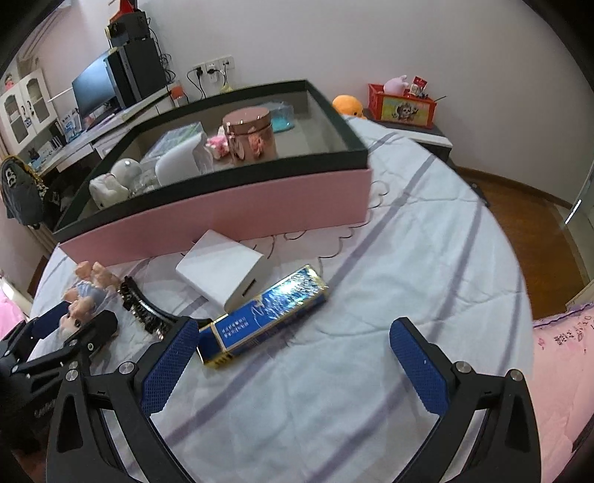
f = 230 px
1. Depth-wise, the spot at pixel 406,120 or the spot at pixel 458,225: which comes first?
The spot at pixel 458,225.
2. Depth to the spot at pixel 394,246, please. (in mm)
It's 146 millimeters away.
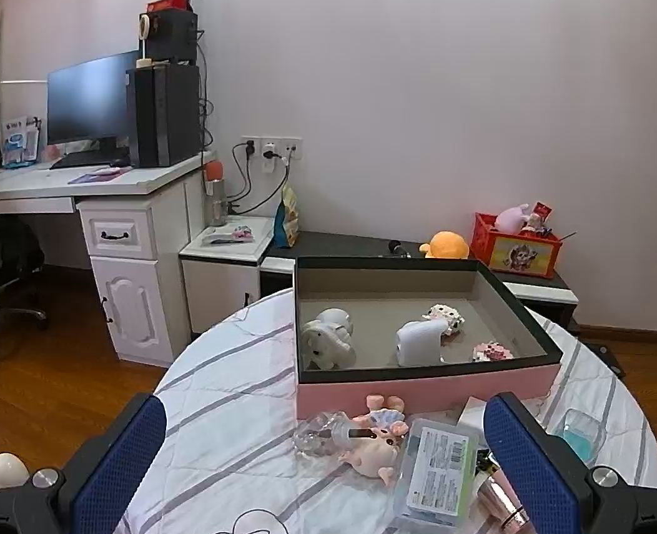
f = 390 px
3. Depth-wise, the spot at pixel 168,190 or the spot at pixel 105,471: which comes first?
The spot at pixel 105,471.
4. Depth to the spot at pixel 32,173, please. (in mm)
It's 1321 millimeters away.
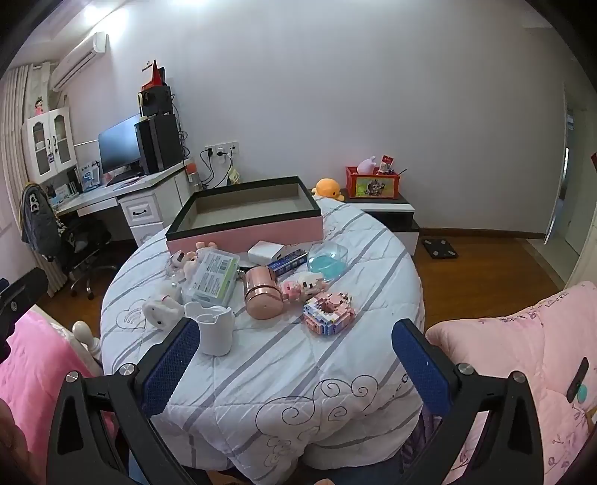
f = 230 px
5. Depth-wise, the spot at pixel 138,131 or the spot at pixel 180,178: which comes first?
The spot at pixel 138,131.
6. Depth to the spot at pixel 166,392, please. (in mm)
It's 67 millimeters away.
